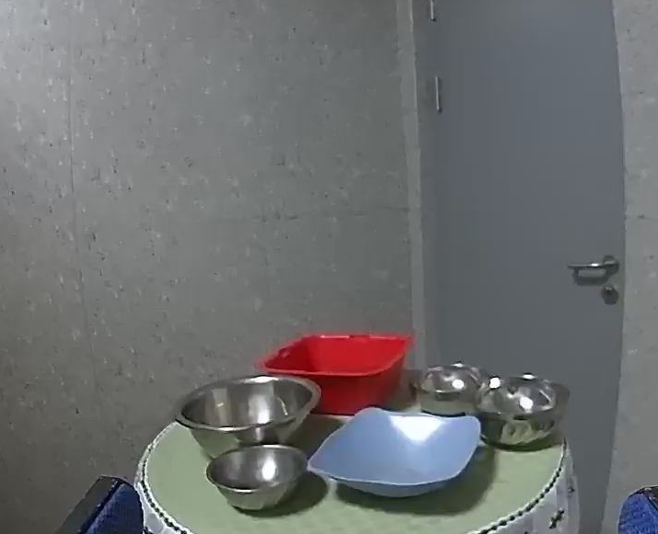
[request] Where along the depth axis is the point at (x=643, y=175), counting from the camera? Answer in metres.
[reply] 1.123 m
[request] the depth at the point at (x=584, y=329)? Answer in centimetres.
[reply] 139.4 cm
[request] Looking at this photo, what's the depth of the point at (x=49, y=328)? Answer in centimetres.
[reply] 150.0 cm
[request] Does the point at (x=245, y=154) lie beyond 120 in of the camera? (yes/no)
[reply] no
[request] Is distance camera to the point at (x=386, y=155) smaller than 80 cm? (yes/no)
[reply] no
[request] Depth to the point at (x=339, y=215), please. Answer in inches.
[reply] 73.8 in
